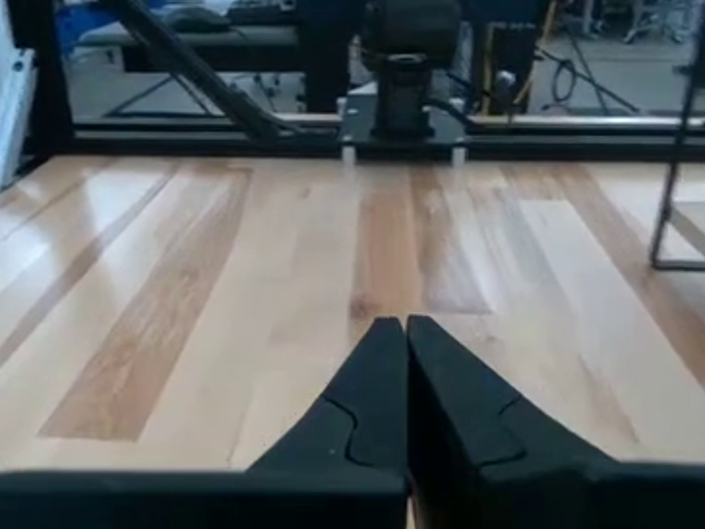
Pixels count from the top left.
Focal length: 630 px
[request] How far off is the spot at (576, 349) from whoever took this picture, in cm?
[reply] 33.6
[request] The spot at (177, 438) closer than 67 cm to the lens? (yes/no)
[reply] Yes.
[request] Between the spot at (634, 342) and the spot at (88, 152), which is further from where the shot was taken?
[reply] spot at (88, 152)
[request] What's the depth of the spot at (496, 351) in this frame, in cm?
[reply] 33.4
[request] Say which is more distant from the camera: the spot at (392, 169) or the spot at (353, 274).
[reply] spot at (392, 169)
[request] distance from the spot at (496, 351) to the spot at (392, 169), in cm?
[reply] 29.4
